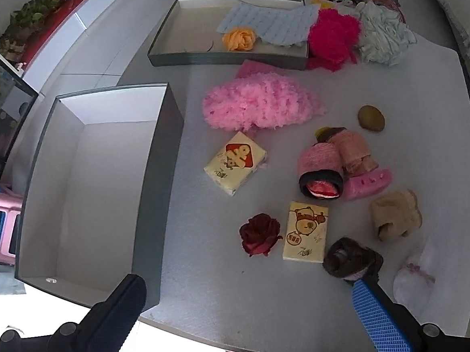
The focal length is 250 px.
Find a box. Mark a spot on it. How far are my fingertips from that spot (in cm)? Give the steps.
Where the fingertips would meet: at (247, 271), depth ≈ 13.1 cm
Box: at (304, 243), depth ≈ 32.6 cm
Ahead = object depth - fingertip depth = 32.6 - 13.1 = 19.5 cm
Right of the fingertips ≈ 7.7 cm
Down from the fingertips ≈ 1.5 cm
Straight-line distance = sqrt(ahead^2 + right^2 + down^2) = sqrt(19.5^2 + 7.7^2 + 1.5^2) = 21.0 cm
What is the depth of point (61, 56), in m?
1.041
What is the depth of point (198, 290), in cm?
33.6
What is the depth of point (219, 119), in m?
0.346
